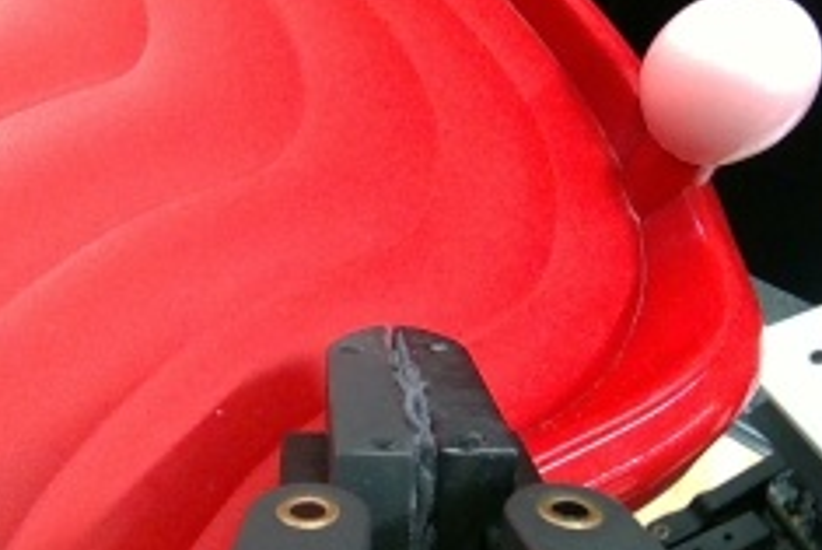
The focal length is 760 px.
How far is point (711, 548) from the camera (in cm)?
23.5
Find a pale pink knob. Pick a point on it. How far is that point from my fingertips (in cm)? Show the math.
Where the fingertips would meet: at (379, 432), depth ≈ 11.4 cm
Pale pink knob: at (732, 57), depth ≈ 13.6 cm
Ahead = object depth - fingertip depth = 13.6 - 11.4 = 2.2 cm
Right of the fingertips ≈ 6.6 cm
Down from the fingertips ≈ -6.6 cm
Straight-line distance = sqrt(ahead^2 + right^2 + down^2) = sqrt(2.2^2 + 6.6^2 + (-6.6)^2) = 9.6 cm
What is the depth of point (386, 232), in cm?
12.9
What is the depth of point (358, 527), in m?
0.070
